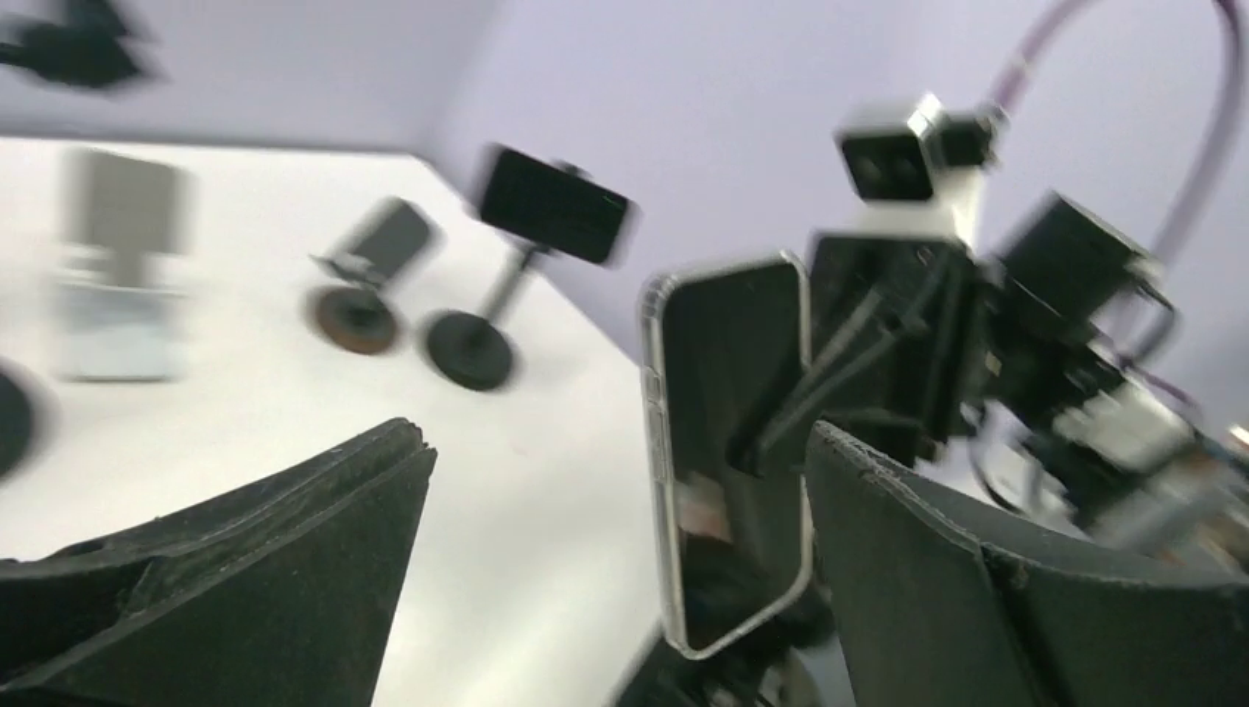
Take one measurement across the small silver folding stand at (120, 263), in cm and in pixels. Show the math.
Actual span ≈ 15.5 cm
Opposite edges: (119, 381), (122, 157)
Span in the image = √((122 − 119)² + (381 − 157)²) = 224 px
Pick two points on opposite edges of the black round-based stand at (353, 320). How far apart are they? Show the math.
Actual span ≈ 8.0 cm
Opposite edges: (314, 320), (396, 320)
Span in the image = 396 − 314 = 82 px
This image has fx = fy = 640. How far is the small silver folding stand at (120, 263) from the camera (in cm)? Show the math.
Distance from the camera = focal length × actual span ÷ span in the image = 640 × 15.5 ÷ 224 = 44.3 cm
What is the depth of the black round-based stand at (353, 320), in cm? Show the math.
Distance from the camera = focal length × actual span ÷ span in the image = 640 × 8.0 ÷ 82 = 62.4 cm
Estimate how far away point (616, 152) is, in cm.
87.9
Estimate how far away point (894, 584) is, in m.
0.09
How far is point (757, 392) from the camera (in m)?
0.24
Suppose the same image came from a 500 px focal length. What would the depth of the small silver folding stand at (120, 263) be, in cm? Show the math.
Distance from the camera = focal length × actual span ÷ span in the image = 500 × 15.5 ÷ 224 = 34.6 cm
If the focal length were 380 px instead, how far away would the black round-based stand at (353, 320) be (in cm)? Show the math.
Distance from the camera = focal length × actual span ÷ span in the image = 380 × 8.0 ÷ 82 = 37.1 cm
